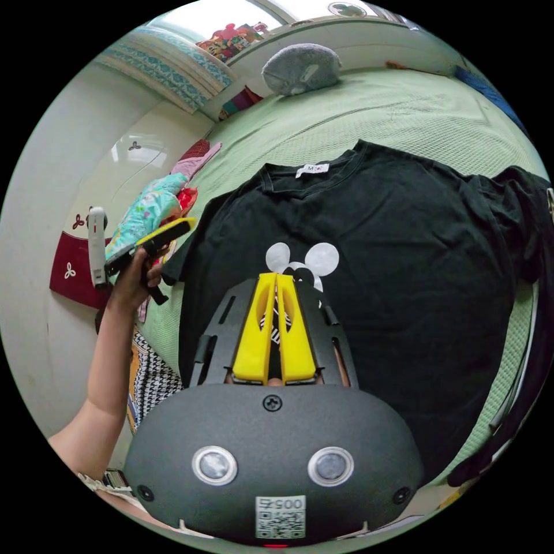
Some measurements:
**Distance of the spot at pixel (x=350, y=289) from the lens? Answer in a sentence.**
Seen from the camera, the spot at pixel (x=350, y=289) lies at a depth of 19.8 centimeters.

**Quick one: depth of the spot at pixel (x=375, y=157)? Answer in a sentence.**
The estimated depth of the spot at pixel (x=375, y=157) from the camera is 20.5 centimeters.

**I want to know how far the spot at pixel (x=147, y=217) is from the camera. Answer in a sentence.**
In this image, the depth of the spot at pixel (x=147, y=217) is roughly 51.9 centimeters.

